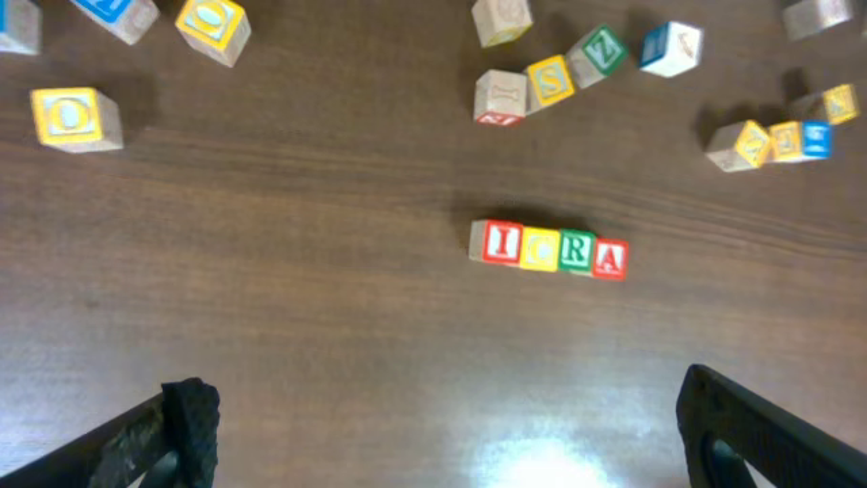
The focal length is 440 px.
> Determine if the cube seen at 675,41 is positioned left of the end effector.
No.
> Straight-line distance, gripper fingertips to the yellow block seen at 539,244?
25 centimeters.
> For alignment with the cube seen at 675,41, how much vertical motion in the tool frame does the gripper need?
6 centimeters up.
> If the end effector travels 70 centimeters straight along where it's pointed, does it stop short of the cube seen at 675,41?
No.
